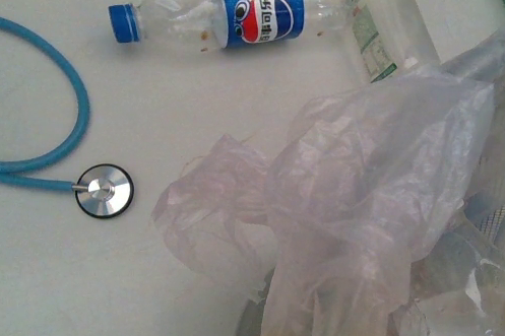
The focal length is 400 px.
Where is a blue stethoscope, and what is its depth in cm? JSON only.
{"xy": [103, 191], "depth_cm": 32.8}
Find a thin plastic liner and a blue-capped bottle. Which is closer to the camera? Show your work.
Thin plastic liner: pixel (365, 187), depth ≈ 9.2 cm
Blue-capped bottle: pixel (202, 14), depth ≈ 34.6 cm
Comparison: 9.2 < 34.6
Closer: thin plastic liner
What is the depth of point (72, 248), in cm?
31.4
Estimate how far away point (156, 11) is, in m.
0.34
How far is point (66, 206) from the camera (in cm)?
32.1
